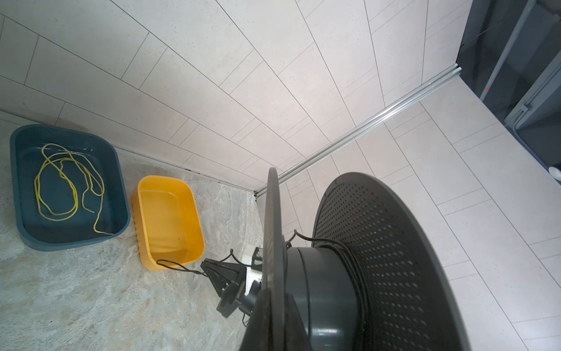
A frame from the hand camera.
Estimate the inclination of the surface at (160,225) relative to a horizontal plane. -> 2°
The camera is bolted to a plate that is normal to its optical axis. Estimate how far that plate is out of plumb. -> 22°
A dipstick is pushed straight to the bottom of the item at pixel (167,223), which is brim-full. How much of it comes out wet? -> 0.061 m
